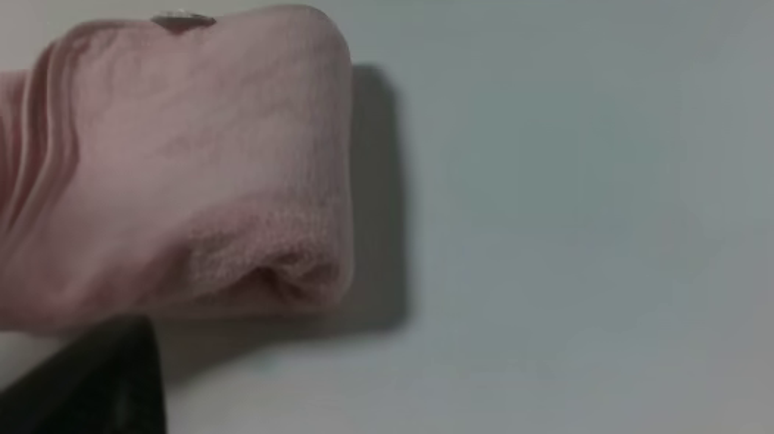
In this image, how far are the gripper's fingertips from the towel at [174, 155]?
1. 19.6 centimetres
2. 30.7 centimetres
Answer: 2
